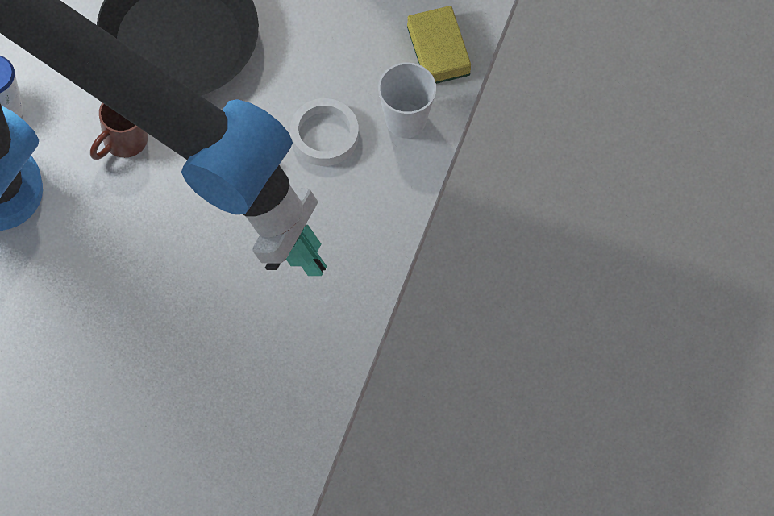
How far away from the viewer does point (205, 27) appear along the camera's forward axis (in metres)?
4.323

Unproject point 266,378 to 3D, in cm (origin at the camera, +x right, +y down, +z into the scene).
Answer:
(-17.0, 17.0, 408.6)

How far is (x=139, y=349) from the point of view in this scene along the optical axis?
410.3cm

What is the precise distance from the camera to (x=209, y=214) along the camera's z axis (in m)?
4.195

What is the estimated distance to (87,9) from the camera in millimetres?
4339

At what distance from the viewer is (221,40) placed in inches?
169.83

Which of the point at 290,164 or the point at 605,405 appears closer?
the point at 290,164

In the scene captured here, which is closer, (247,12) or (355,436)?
(247,12)

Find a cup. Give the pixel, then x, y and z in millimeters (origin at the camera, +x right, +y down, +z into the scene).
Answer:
[406, 97], at (29, -236, 4260)

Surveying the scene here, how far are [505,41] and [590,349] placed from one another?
2.053 ft

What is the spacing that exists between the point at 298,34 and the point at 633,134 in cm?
105.0

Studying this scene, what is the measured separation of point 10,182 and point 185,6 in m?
0.429

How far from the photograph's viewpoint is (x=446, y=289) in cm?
506.1

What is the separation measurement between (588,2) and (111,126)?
134.3cm

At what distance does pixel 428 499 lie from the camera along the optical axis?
192.72 inches

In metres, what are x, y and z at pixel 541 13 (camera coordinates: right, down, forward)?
(0.283, -0.448, 5.301)

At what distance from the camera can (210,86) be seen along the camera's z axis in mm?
4280

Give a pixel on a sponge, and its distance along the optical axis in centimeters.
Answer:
(439, 43), 428.2 centimeters
